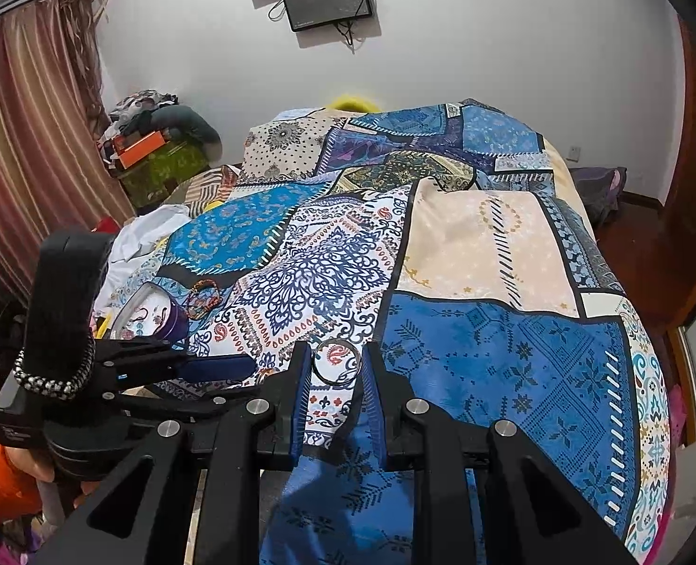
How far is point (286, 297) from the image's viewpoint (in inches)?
9.04

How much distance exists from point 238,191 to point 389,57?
1065mm

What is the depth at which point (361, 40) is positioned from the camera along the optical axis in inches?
40.92

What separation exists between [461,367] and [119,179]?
6.771 feet

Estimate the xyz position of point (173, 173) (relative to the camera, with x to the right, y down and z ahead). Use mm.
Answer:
(-1019, -645, 1403)

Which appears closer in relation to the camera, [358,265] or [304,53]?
[358,265]

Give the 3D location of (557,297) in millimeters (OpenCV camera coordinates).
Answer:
(182, 13, 205)

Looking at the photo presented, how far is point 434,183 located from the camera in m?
0.354

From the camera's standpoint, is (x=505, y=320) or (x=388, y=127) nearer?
(x=505, y=320)

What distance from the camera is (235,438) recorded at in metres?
0.064

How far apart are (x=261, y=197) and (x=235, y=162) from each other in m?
1.509

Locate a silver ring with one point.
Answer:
(335, 361)

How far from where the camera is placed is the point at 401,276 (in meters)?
0.251

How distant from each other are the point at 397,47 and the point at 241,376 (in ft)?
4.876

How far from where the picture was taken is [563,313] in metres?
0.191

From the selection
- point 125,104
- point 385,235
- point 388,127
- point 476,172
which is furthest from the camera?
point 125,104

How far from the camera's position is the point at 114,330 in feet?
0.858

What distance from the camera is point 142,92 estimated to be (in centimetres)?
116.2
